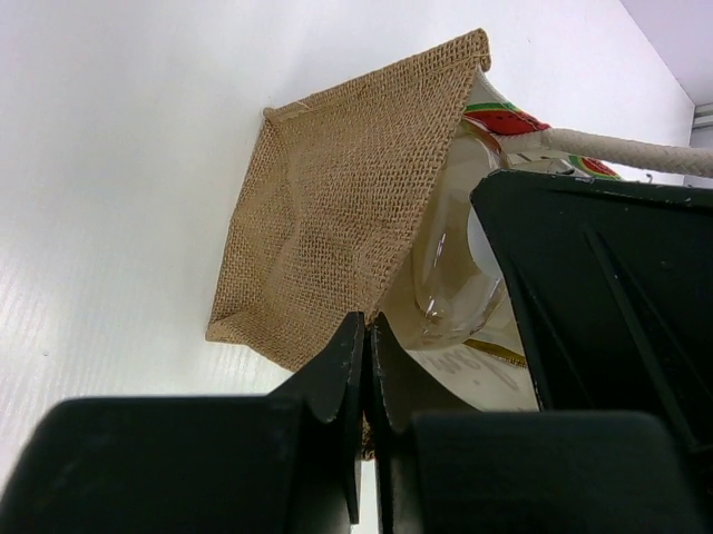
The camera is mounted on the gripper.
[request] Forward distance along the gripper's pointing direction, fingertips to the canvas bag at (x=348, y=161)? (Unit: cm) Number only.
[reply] 5.7
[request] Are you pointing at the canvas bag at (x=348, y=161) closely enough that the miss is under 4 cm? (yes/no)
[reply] yes
